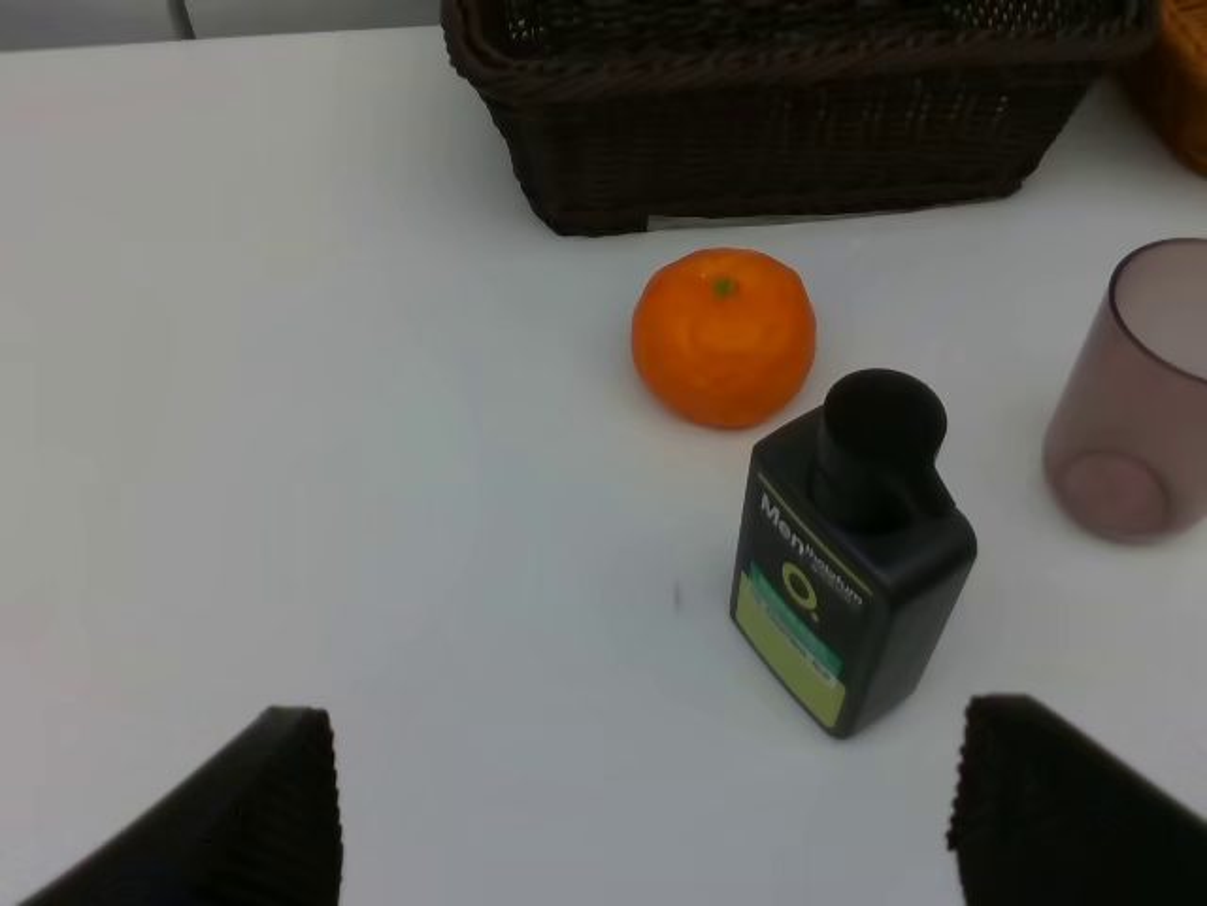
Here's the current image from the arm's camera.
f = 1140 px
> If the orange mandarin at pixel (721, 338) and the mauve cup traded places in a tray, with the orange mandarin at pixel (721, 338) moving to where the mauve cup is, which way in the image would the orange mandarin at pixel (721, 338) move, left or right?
right
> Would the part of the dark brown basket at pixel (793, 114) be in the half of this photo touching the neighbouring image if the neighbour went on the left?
no
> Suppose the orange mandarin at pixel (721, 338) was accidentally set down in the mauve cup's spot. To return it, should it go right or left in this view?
left
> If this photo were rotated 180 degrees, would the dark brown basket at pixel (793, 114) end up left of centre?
yes
